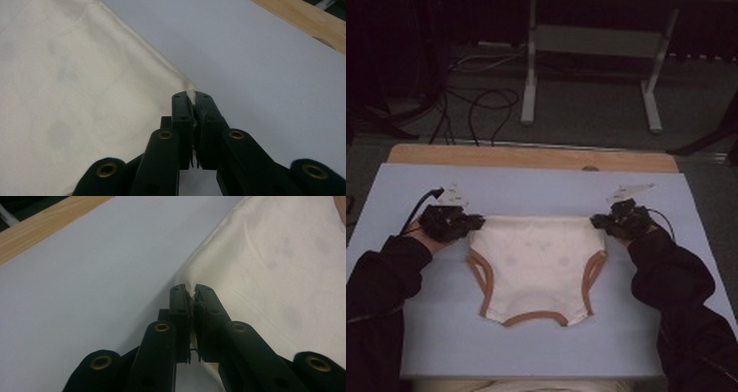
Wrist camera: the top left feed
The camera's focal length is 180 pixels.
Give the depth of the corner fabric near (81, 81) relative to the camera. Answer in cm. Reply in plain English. The camera is 16.9 cm from the corner fabric near (81, 81).
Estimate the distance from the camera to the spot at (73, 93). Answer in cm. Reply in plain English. Around 16.4 cm.
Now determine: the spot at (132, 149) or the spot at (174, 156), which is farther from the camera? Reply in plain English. The spot at (132, 149) is the more distant one.
